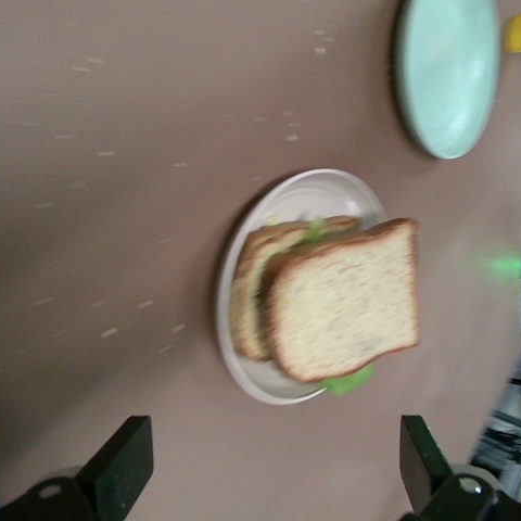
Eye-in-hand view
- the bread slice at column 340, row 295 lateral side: right
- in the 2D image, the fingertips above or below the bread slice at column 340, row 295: below
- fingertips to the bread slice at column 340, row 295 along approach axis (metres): 0.165
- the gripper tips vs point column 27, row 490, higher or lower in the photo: higher
